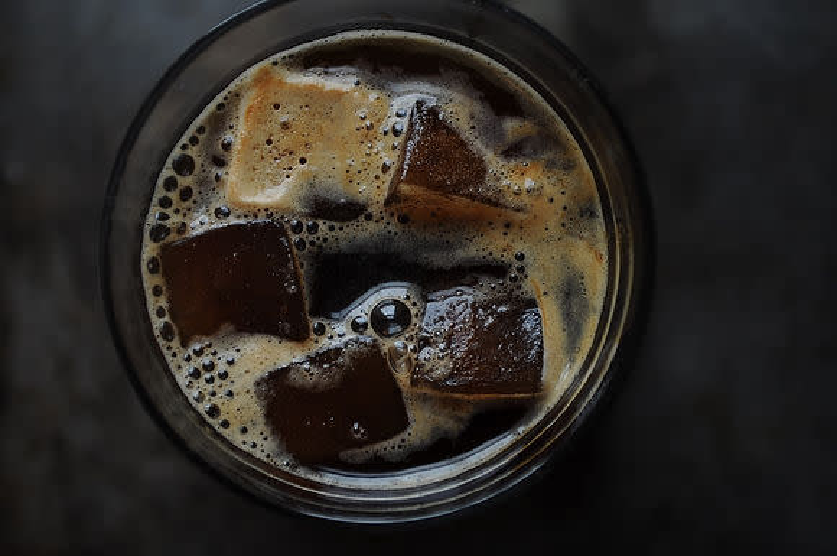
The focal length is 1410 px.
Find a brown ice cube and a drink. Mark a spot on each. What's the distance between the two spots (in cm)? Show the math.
Brown ice cube: pixel (334, 402), depth ≈ 22.4 cm
Drink: pixel (374, 256), depth ≈ 22.8 cm
Difference across the image ≈ 2.4 cm
Depth difference = 22.8 - 22.4 = 0.4 cm
Straight-line distance = sqrt(difference across the image^2 + depth difference^2) = sqrt(2.4^2 + 0.4^2) = 2.4 cm
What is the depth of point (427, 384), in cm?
22.4
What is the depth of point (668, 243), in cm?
24.7
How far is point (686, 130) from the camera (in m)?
0.247
